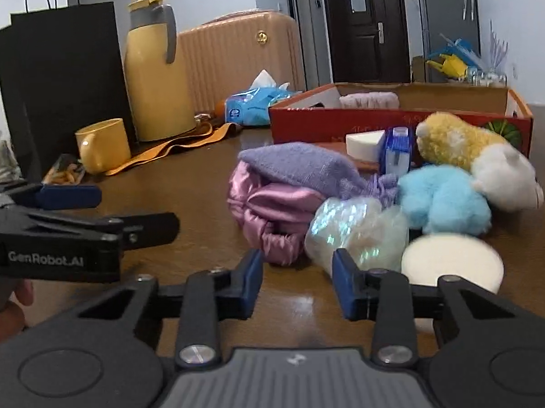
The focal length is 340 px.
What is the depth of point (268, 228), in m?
0.24
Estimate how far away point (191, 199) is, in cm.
37.1
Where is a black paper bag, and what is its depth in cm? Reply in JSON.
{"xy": [62, 68], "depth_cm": 49.1}
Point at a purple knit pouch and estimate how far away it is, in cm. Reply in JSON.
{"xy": [297, 167], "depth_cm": 26.5}
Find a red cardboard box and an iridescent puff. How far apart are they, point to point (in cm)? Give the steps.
Red cardboard box: at (297, 122), depth: about 42.7 cm
Iridescent puff: at (356, 226), depth: about 19.4 cm
Gap in the image plane: about 10.4 cm
Depth gap = 42.7 - 19.4 = 23.3 cm
Straight-line distance = sqrt(gap in the image plane^2 + depth gap^2) = sqrt(10.4^2 + 23.3^2) = 25.5 cm
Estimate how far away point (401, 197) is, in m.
0.26
